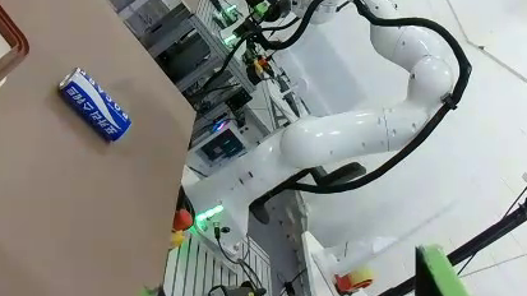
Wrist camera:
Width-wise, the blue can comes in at 58mm.
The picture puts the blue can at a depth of 754mm.
